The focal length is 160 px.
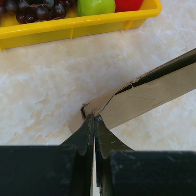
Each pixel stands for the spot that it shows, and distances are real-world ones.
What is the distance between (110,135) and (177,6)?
0.468m

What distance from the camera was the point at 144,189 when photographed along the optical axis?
0.096 ft

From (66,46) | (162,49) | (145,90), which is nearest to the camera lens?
(145,90)

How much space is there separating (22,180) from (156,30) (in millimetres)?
423

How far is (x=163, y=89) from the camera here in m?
0.178

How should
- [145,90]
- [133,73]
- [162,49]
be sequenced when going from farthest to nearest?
[162,49], [133,73], [145,90]

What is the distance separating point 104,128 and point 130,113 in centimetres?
6.7

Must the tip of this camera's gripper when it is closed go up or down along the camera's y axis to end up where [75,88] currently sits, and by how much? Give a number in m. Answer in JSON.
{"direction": "up", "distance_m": 0.038}

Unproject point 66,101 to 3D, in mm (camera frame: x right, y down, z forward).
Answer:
(-56, 6, 284)

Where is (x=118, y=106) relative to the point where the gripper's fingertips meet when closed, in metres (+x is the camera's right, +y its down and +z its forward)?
(0.024, -0.011, 0.013)

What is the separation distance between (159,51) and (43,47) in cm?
25.4

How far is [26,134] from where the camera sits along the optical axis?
253 millimetres

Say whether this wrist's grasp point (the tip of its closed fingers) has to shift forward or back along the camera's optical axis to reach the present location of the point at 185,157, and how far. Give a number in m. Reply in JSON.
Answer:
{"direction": "back", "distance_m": 0.116}

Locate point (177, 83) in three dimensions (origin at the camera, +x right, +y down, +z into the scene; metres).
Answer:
(0.090, -0.016, 0.183)

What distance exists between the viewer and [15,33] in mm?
229

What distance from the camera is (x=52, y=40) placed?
0.982ft

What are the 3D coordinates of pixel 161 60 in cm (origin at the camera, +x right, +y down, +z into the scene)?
(14.3, -8.5, 36.3)

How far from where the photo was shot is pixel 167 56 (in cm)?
37.0

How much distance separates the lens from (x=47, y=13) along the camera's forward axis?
0.257 metres

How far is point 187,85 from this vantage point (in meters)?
0.188

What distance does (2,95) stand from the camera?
0.258 meters

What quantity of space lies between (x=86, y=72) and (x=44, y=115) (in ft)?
0.372

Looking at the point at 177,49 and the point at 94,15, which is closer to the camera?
the point at 94,15

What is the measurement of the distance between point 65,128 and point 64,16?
0.204 meters

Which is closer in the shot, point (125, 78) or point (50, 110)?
point (50, 110)

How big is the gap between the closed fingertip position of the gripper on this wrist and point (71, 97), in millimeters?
147

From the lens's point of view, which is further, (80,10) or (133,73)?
(133,73)
